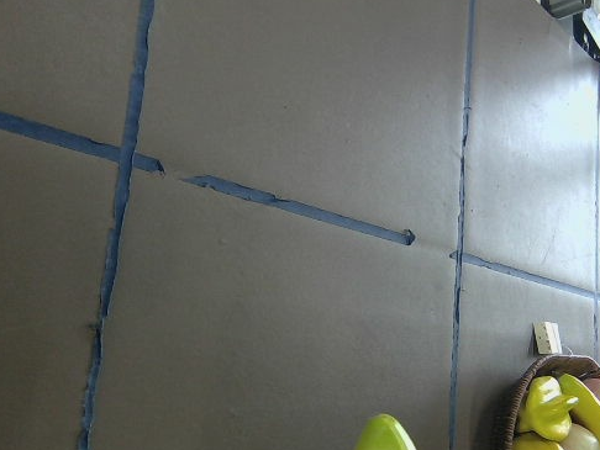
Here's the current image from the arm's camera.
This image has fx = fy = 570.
Query: What distance is point <230, 243> from the camera at in centimetres? A rough figure will do.
Result: roughly 42 cm
Query: What's the depth to point <256, 114> in centimetres? A rough figure will do.
Result: roughly 45 cm
Query: Distance of point <538, 295> from the lens in centimetres? A rough figure will do.
Result: roughly 75 cm
Query: Which object lies further away from the lens, point <130, 125> or point <16, 328>?
Result: point <130, 125>
Query: please estimate depth for point <468, 163>
Measure in centimetres. A rough figure will do.
Result: roughly 66 cm
Query: Depth estimate for point <231, 273>, please. Measure in centimetres. A rough figure will do.
Result: roughly 42 cm
